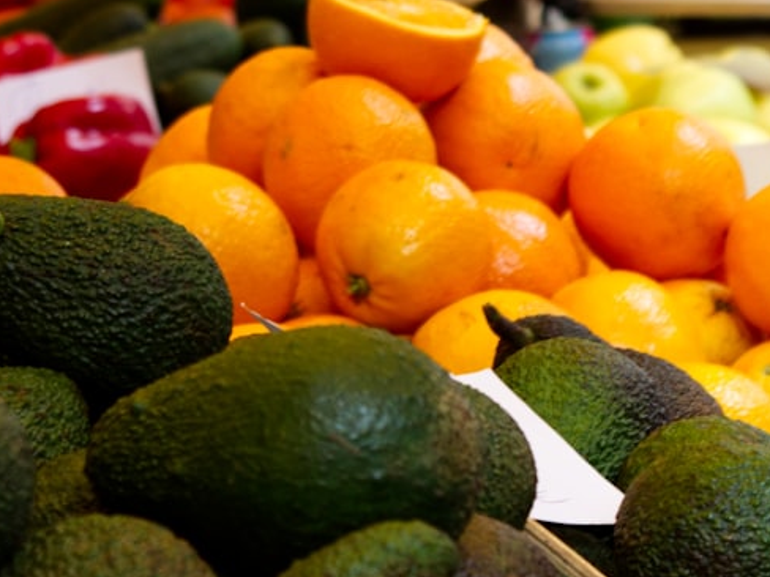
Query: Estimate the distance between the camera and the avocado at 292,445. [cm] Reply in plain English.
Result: The estimated depth of the avocado at 292,445 from the camera is 72.2 cm.
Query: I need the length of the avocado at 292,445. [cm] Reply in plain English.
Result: At full length, the avocado at 292,445 measures close to 12.1 cm.
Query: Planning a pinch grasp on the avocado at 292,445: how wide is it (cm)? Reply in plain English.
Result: The width of the avocado at 292,445 is 6.8 cm.
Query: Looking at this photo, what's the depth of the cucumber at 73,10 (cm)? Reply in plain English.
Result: From the lens, the cucumber at 73,10 is about 157.0 cm away.
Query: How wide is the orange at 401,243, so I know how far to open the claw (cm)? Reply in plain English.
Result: From the image, the width of the orange at 401,243 is estimated at 7.6 cm.
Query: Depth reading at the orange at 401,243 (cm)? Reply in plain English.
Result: The distance from the camera to the orange at 401,243 is 100.9 cm.
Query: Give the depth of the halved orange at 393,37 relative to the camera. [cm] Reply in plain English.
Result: Along the camera's viewing axis, the halved orange at 393,37 is 109.6 cm out.
